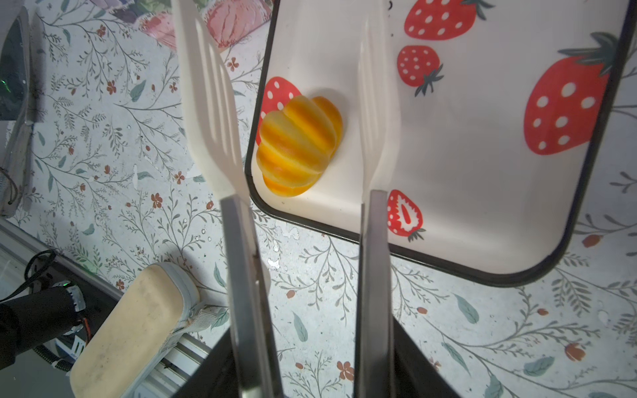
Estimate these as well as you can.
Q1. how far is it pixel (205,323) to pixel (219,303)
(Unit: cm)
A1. 2.4 centimetres

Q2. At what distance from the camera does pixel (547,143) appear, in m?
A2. 0.166 metres

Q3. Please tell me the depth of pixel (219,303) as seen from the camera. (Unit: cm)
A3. 26.0 centimetres

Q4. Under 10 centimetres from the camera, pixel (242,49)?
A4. no

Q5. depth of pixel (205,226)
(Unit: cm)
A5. 26.3 centimetres

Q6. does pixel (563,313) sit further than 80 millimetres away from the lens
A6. yes

